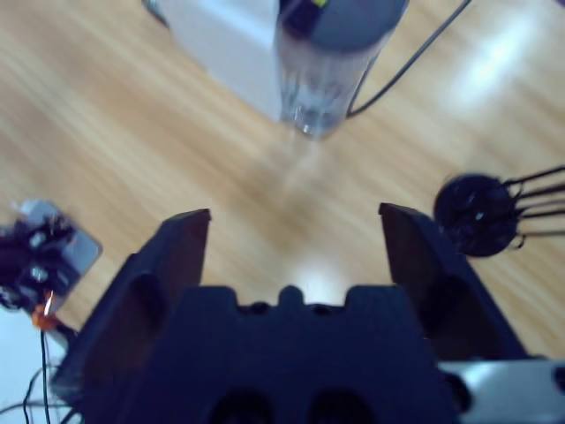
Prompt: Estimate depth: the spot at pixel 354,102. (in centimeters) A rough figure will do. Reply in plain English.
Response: That's 36 cm.

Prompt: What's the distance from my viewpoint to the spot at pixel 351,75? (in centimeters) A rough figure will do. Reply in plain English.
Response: I'd say 22 cm.

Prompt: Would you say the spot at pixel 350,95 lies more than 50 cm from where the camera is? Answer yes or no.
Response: No.

